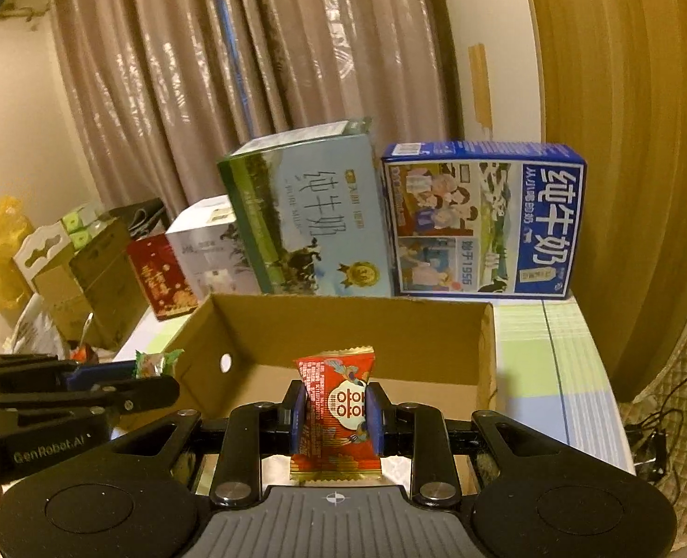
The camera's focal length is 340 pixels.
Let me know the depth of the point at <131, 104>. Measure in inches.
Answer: 49.3 inches.
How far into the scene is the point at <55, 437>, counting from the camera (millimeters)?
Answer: 90 millimeters.
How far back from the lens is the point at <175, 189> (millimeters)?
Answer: 1451 millimeters.
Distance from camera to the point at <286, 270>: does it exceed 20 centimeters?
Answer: Yes.
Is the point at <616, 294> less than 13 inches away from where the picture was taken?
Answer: No.
